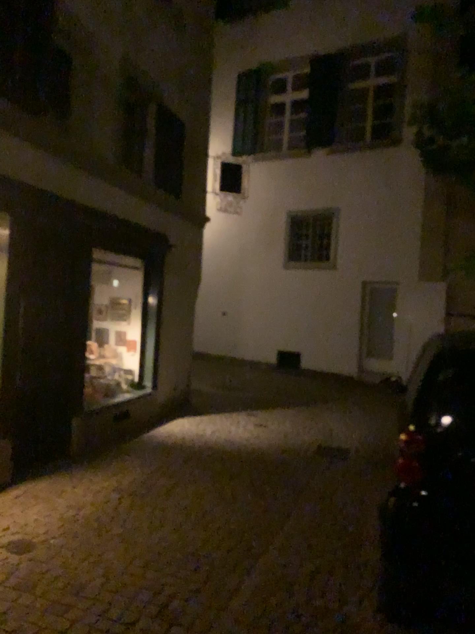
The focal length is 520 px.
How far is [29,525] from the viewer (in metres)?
3.53

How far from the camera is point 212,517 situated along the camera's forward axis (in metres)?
3.96

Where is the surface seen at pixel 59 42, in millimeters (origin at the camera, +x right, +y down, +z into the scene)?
(-1483, -2240, 4355)

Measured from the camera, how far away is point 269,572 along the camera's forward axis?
10.6 feet

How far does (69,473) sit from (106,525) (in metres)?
1.09

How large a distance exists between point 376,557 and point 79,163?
4059 millimetres

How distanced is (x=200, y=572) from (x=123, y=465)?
194 cm

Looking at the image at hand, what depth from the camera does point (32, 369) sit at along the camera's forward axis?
4512mm

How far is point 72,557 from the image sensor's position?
317cm

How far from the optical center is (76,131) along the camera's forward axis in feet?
15.5

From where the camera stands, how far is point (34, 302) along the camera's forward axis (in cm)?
450

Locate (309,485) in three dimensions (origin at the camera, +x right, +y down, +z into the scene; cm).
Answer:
(67, 162, 482)

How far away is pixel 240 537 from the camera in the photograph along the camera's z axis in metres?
3.68

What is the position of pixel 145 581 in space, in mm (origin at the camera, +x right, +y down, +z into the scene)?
(-523, 1569, 3006)

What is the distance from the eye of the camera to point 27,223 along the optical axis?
14.1ft
